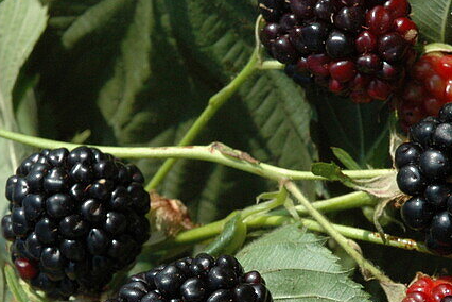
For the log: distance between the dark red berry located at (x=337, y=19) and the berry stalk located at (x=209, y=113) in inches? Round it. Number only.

1

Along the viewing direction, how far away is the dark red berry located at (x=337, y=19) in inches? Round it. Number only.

7

